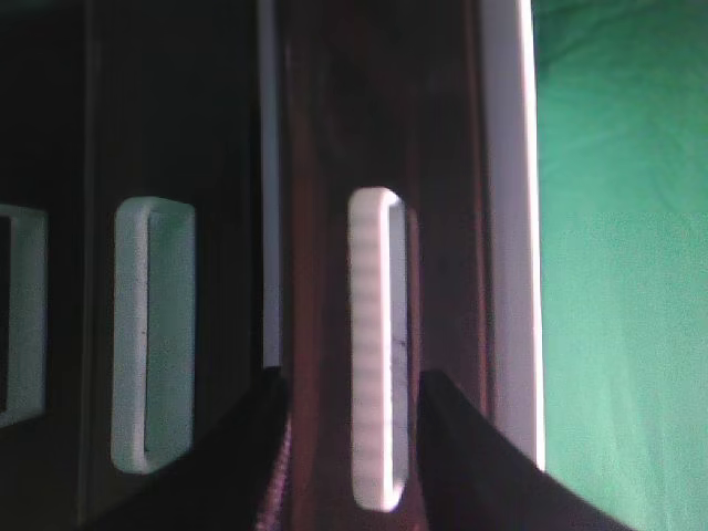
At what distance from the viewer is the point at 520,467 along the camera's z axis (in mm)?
79

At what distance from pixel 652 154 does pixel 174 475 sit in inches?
15.77

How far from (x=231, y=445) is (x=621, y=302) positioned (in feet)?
1.167

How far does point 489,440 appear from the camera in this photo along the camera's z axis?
0.281ft

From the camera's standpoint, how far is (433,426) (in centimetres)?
9.8

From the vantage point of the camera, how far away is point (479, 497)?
7.1 cm

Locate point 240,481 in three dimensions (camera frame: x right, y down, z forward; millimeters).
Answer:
(-16, 32, 74)

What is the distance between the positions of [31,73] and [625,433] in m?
0.426

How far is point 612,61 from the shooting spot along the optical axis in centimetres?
40.3

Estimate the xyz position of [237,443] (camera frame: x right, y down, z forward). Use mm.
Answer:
(-18, 30, 84)

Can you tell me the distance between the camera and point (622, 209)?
1.266 ft

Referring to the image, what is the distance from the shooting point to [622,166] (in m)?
0.390

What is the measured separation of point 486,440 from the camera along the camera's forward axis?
0.086 metres

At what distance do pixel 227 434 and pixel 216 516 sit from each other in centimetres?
2.2

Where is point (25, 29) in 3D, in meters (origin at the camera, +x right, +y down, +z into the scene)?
(-0.185, -0.121, 0.306)

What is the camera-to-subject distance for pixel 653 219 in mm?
380
